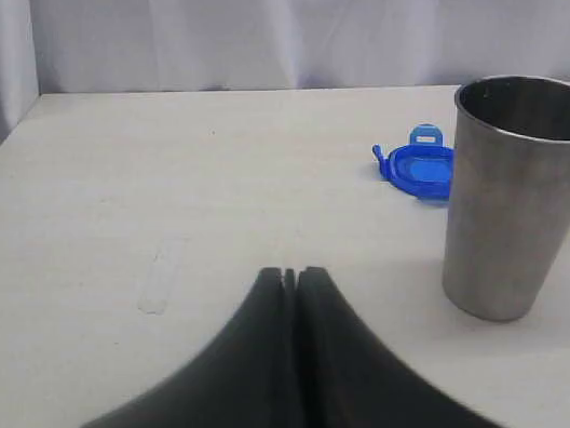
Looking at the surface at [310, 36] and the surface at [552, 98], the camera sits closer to the surface at [552, 98].
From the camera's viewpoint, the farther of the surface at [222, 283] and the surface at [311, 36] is the surface at [311, 36].
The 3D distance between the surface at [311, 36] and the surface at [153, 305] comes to 40 cm.
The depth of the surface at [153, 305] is 37 cm.
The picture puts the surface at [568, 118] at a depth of 32 cm.
